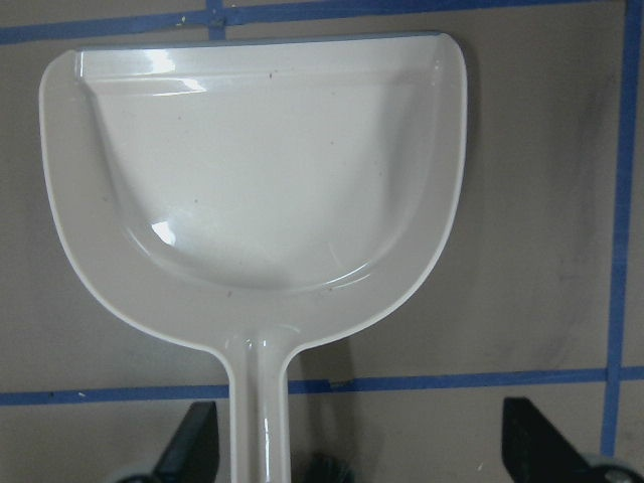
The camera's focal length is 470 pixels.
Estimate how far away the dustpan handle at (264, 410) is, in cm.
24.7
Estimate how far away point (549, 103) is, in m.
0.279
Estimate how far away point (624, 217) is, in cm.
29.1
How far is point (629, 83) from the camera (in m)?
0.275
